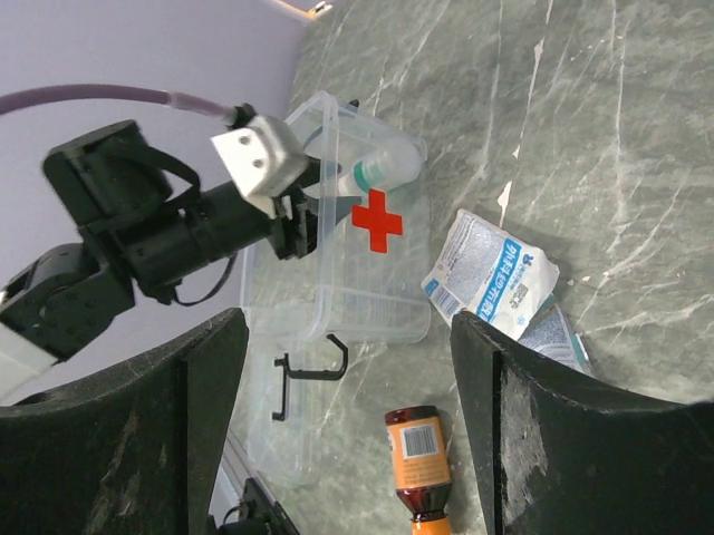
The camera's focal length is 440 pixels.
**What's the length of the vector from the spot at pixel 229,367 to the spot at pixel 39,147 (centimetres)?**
I get 64.6 cm.

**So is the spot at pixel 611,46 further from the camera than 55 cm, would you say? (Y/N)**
N

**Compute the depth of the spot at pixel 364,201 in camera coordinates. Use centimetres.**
Looks like 37.9 cm.

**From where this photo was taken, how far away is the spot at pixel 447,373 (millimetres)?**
About 374 mm.

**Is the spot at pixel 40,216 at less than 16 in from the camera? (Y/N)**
N

